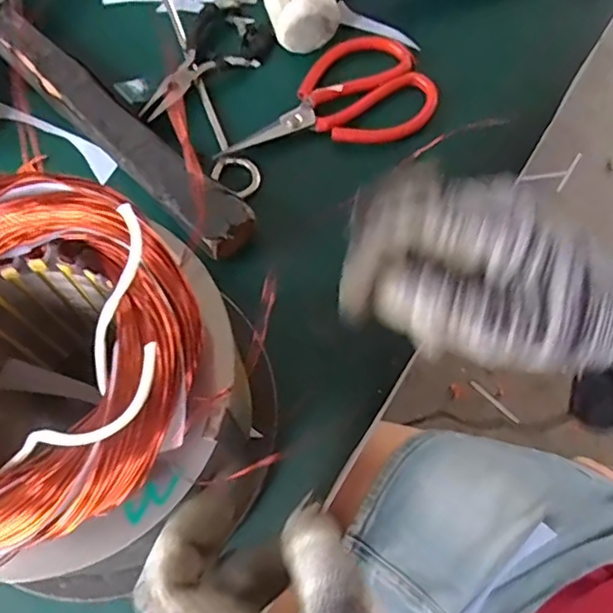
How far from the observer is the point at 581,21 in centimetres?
47.9

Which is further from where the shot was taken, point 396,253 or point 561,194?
point 561,194

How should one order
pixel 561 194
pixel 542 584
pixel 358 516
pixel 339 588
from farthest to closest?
pixel 561 194 → pixel 358 516 → pixel 542 584 → pixel 339 588

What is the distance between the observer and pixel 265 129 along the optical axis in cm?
43.3

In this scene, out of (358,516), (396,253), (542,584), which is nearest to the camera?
(396,253)

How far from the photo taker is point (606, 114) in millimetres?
1268

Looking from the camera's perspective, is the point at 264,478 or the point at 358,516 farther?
the point at 358,516

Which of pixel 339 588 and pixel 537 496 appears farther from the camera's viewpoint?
pixel 537 496

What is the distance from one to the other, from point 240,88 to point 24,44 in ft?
0.508

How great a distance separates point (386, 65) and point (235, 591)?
1.260ft

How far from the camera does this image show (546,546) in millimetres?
462

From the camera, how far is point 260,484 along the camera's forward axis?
1.114ft

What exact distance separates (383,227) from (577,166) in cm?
116.8

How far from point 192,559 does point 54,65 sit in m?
0.371

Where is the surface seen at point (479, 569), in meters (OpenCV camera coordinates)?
(0.132, 0.202, 0.463)

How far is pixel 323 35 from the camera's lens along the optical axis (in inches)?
17.47

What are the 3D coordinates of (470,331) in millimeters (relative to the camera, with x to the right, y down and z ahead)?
(65, 10, 243)

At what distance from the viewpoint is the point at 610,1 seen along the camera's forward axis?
486 millimetres

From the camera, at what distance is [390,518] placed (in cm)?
50.1

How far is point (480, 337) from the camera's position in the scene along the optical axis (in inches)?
9.57

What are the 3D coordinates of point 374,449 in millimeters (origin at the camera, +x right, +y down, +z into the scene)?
(63, 132, 561)

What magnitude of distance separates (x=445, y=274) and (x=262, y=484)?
169 millimetres

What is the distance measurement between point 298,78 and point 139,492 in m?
0.339
